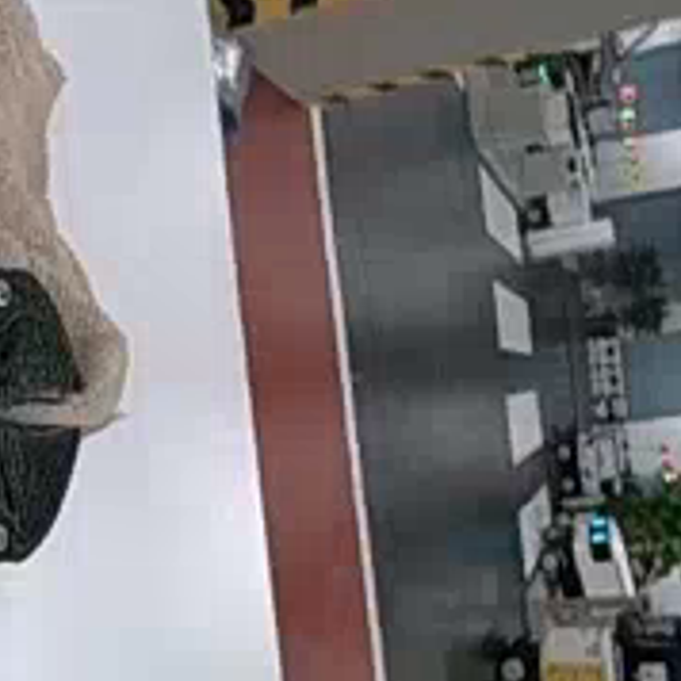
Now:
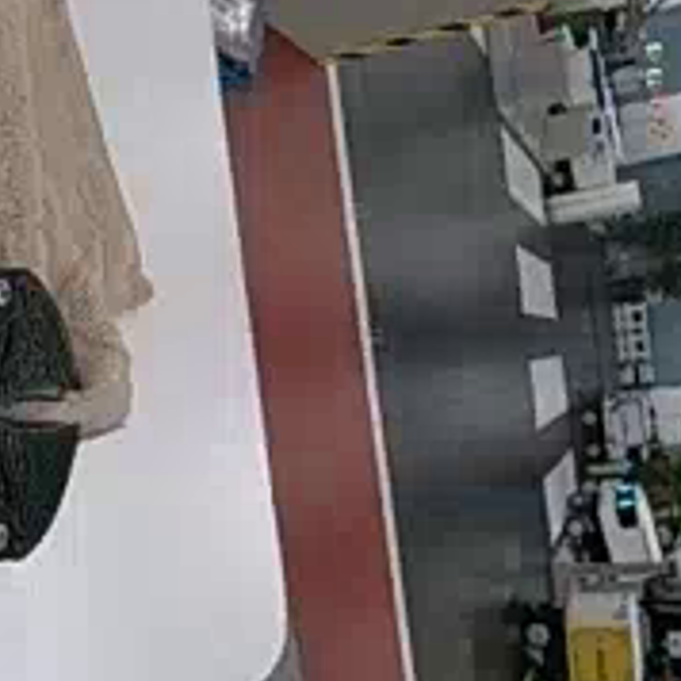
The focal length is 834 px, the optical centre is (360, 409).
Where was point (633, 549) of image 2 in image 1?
[606, 583]
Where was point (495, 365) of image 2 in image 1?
[471, 398]
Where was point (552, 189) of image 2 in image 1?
[528, 226]
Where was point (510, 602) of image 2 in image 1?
[486, 637]
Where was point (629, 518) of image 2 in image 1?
[602, 552]
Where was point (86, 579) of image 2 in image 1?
[102, 656]
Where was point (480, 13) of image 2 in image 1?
[462, 60]
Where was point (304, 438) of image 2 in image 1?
[283, 474]
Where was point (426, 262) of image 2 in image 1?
[405, 298]
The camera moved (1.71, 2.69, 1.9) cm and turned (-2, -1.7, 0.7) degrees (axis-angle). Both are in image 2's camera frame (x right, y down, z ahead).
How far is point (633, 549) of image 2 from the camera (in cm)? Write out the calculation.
Match in image 1: (606, 583)
Lens distortion: small
With the camera's turn undone = (606, 583) rotated by (2, 1.7, -0.7) degrees = (633, 551)
Parallax in y = 551 - 549 = 2 px, too small to triangulate
Depth by eye ≈ 688.0 cm
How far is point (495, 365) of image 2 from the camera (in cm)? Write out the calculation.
Match in image 1: (471, 398)
Lens distortion: small
With the camera's turn undone = (471, 398) rotated by (2, 1.7, -0.7) degrees = (496, 367)
Parallax in y = 367 - 365 = 2 px, too small to triangulate
Depth by eye ≈ 543.4 cm
